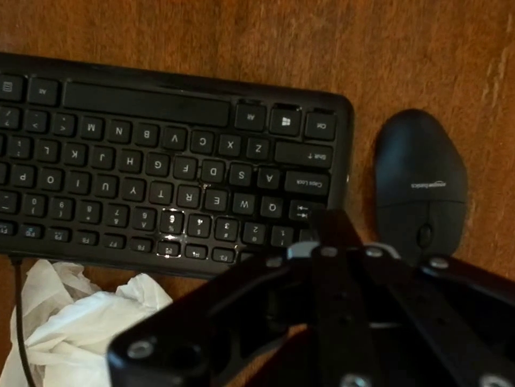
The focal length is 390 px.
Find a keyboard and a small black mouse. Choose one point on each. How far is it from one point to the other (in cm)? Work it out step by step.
Keyboard: pixel (91, 164), depth ≈ 26.6 cm
Small black mouse: pixel (420, 168), depth ≈ 25.5 cm
Difference in the image plane ≈ 21.7 cm
Depth difference = 26.6 - 25.5 = 1.1 cm
Total distance = √(difference in the image plane² + depth difference²) = √(21.7² + 1.1²) = 21.7 cm
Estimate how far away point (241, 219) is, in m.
0.268
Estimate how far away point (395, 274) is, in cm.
11.3
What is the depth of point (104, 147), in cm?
26.5
